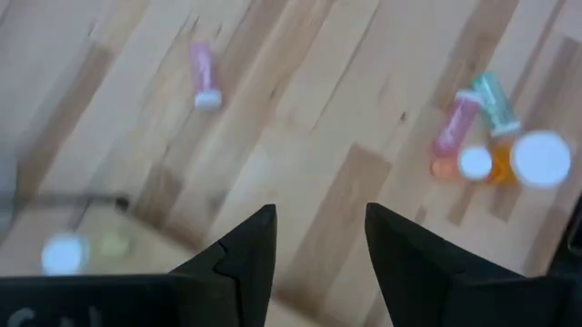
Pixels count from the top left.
how far till the fingertips are even with the white cap at [540, 151]
(in centimeters)
13.0 centimetres.

how far till the fingertips are even with the pink bottle at [466, 109]
(in centimeters)
19.4 centimetres.

Determine the lateral and vertical displacement of the end effector required to align it with the pink bottle at [466, 109] in the tool frame. (in centimeters)
Right by 15.9 centimetres; up by 1.0 centimetres.

Give the lateral move that would center the gripper on the white cap at [540, 151]. (in centimeters)
Right by 18.9 centimetres.

